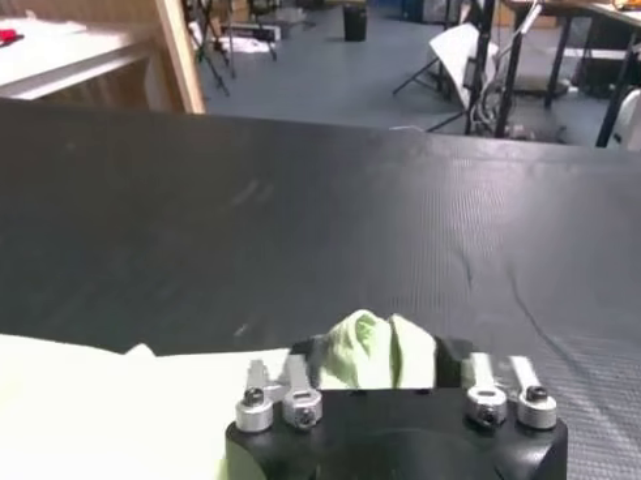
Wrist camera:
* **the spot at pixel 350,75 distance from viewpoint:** 3638 millimetres
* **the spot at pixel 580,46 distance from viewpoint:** 3298 millimetres
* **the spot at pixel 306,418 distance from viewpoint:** 143 millimetres
